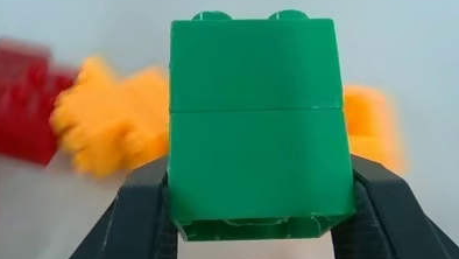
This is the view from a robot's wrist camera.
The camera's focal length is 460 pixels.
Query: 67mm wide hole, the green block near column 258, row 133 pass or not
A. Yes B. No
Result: A. Yes
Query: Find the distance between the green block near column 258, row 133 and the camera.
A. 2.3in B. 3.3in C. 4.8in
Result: B. 3.3in
